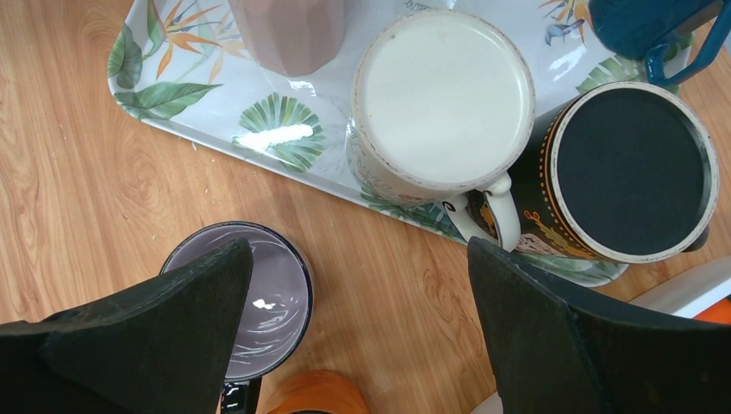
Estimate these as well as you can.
the surface at (532, 332) distance to camera: 96 mm
depth difference (the surface at (620, 133) farther than the surface at (216, 345)): 87 mm
range to the surface at (396, 343): 296 mm
distance camera to the surface at (645, 26): 299 mm
the surface at (598, 165) depth value: 200 mm
the surface at (596, 271) distance from viewpoint: 305 mm
